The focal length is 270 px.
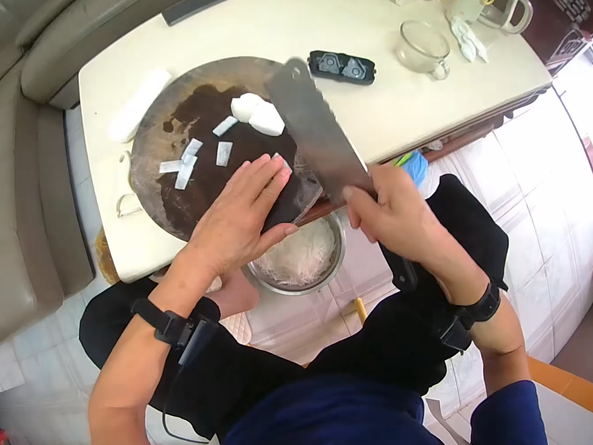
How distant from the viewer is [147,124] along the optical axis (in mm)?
379

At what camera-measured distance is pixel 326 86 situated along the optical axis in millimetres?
415

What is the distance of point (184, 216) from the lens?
0.36 metres

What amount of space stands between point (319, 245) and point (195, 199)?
19.38 inches

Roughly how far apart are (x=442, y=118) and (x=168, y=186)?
48.2 cm

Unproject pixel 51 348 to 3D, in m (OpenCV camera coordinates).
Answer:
(-1.254, 0.660, 0.874)

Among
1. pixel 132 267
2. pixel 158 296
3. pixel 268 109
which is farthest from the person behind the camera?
pixel 132 267

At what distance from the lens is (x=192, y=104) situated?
1.258 ft

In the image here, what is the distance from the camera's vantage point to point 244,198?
32.1 cm

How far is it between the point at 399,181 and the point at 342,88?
26.4 centimetres

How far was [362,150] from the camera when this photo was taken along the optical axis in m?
0.41

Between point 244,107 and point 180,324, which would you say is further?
point 244,107

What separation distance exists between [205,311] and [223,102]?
388 millimetres

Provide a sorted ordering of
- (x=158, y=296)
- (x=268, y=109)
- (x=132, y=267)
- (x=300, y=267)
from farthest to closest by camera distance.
(x=300, y=267) → (x=132, y=267) → (x=268, y=109) → (x=158, y=296)

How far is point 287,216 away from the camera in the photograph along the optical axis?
350mm

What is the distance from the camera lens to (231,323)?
0.81 metres

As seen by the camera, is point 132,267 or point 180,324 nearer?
point 180,324

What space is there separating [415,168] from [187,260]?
0.67 meters

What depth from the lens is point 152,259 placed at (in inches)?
15.33

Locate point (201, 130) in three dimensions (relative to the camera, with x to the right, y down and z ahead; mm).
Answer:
(-138, -140, 376)

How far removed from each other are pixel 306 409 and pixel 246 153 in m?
0.36

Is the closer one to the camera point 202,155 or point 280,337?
point 202,155

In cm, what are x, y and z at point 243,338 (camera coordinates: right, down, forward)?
(-16.0, 36.7, 80.2)
